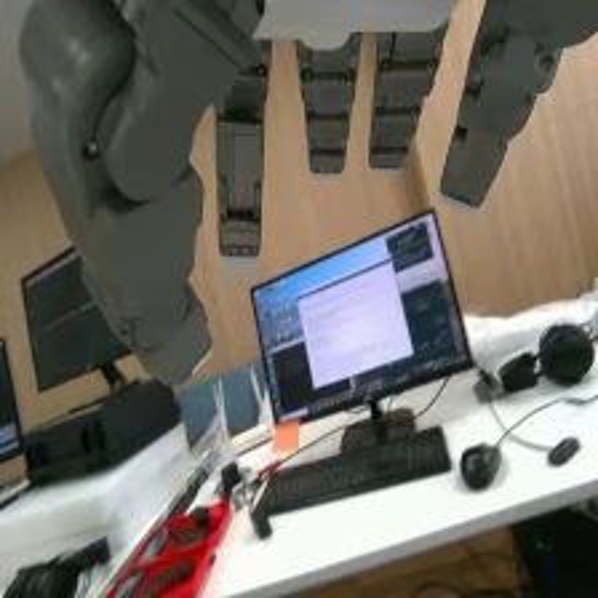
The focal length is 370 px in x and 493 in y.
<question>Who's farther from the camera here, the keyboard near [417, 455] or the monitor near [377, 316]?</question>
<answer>The monitor</answer>
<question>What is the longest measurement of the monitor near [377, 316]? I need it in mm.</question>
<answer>524 millimeters</answer>
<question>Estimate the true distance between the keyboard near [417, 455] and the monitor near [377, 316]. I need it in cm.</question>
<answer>28.6 centimeters</answer>
